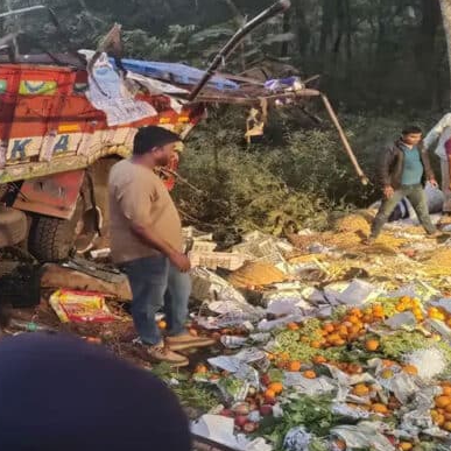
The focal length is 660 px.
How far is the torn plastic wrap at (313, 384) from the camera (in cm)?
432.4
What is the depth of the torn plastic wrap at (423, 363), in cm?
441.8
